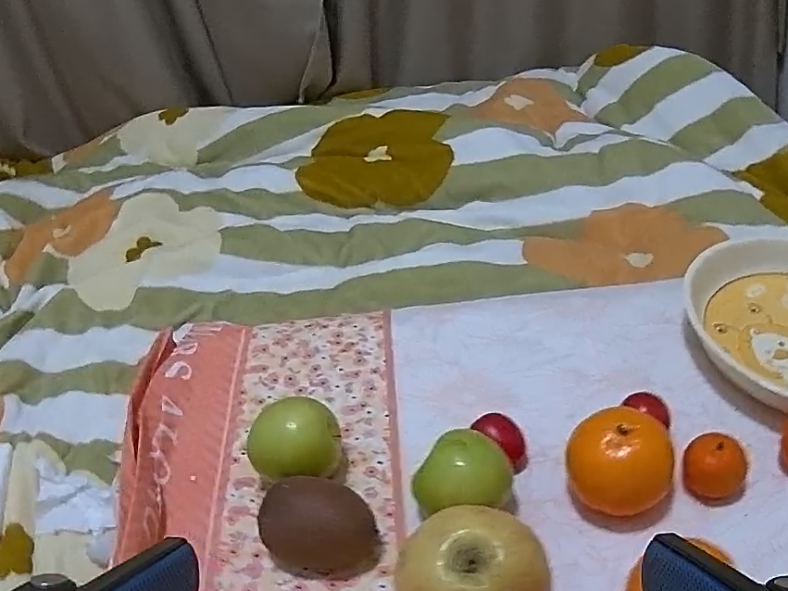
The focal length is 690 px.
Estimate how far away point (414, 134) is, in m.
1.073
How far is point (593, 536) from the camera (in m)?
0.366
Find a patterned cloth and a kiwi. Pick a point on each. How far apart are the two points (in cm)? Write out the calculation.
Patterned cloth: at (11, 292), depth ≈ 96.0 cm
Kiwi: at (315, 526), depth ≈ 35.2 cm
Offset in the image plane ≈ 63.7 cm
Depth offset = 96.0 - 35.2 = 60.8 cm
Distance = √(offset in the image plane² + depth offset²) = √(63.7² + 60.8²) = 88.1 cm
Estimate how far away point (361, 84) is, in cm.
135.3
